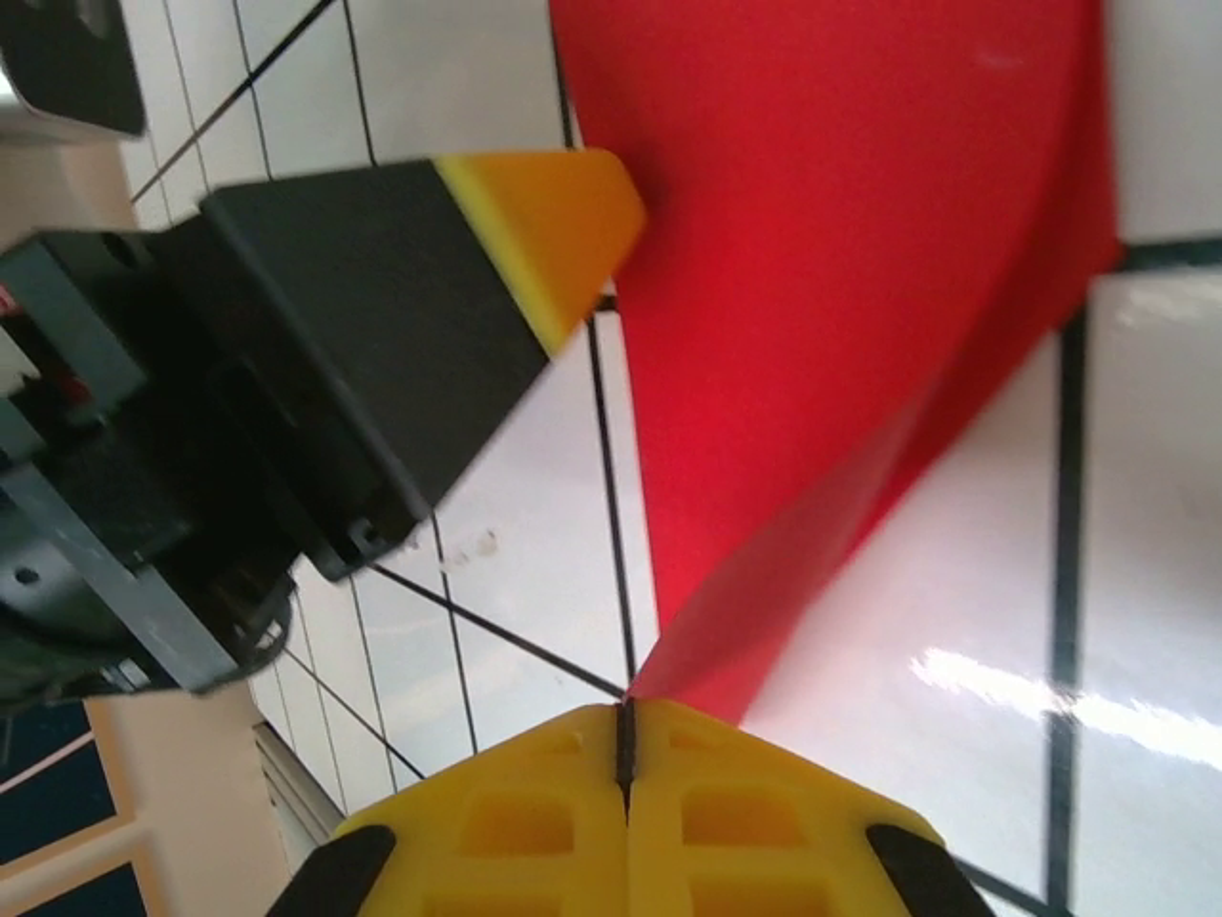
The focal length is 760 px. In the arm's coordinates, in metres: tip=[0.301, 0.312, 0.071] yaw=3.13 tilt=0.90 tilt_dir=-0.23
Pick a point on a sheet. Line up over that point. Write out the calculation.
Sheet: at (841, 249)
Where the gripper would land: (890, 600)
Error right in the image ≈ -0.013 m
Error up in the image ≈ 0.058 m
Image right, in the arm's axes = (cos(yaw), sin(yaw)) = (cos(3.13), sin(3.13)) = (-1.000, 0.012)
Image up, in the arm's axes = (-sin(yaw), cos(yaw)) = (-0.012, -1.000)
Move = error right × image right + error up × image up = -0.013 × (-1.000, 0.012) + 0.058 × (-0.012, -1.000) = (0.012, -0.058) m
Target = tip + move = (0.301, 0.312) + (0.012, -0.058) = (0.313, 0.254) m
Length of the move = √(0.012² + (-0.058)²) = 0.059 m
Lined up to begin with (within 0.02 m)? 0.059 ≥ 0.02, so no
